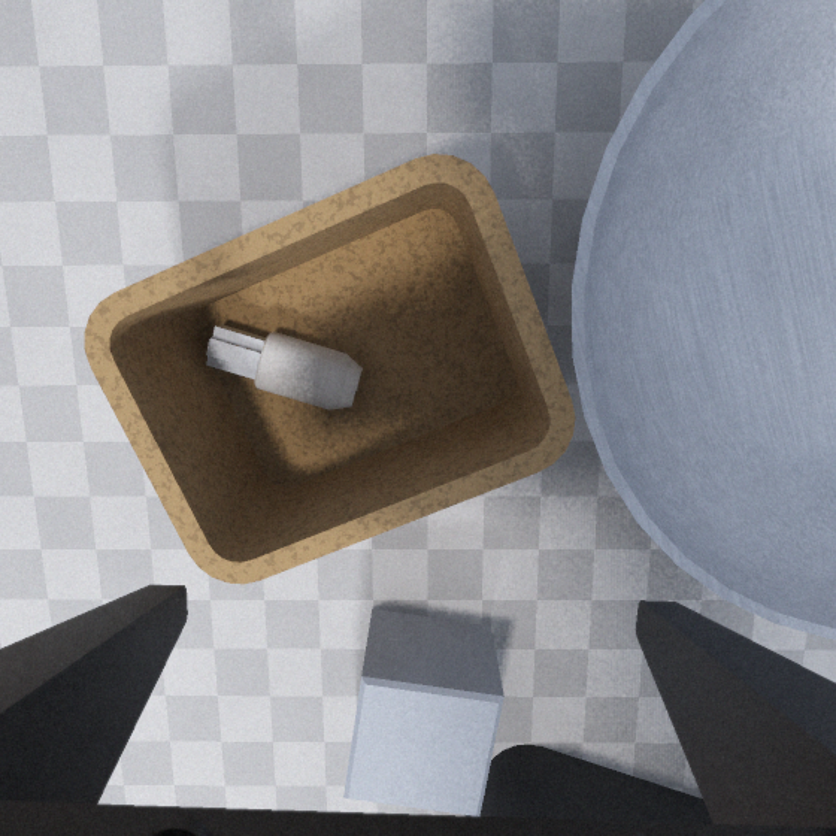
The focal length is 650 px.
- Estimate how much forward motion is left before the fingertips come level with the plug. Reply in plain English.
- The approach depth from the fingertips to the plug is about 8.3cm.
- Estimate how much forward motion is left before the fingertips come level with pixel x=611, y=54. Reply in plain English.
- The approach depth from the fingertips to pixel x=611, y=54 is about 9.6cm.
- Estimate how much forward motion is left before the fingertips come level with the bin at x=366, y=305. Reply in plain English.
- The approach depth from the fingertips to the bin at x=366, y=305 is about 9.4cm.
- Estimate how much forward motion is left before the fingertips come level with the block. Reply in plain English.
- The approach depth from the fingertips to the block is about 5.8cm.
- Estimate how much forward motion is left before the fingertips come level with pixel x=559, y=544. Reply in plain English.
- The approach depth from the fingertips to pixel x=559, y=544 is about 9.8cm.
